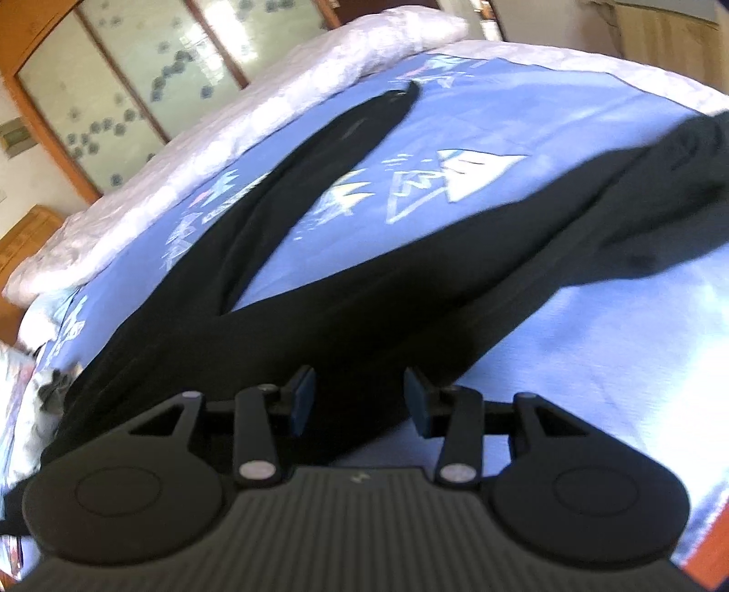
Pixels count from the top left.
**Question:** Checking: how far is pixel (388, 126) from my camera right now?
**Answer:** 461 mm

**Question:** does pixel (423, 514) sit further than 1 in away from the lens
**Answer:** yes

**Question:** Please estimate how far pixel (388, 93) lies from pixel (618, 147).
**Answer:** 460 mm

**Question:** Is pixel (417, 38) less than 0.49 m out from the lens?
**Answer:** no

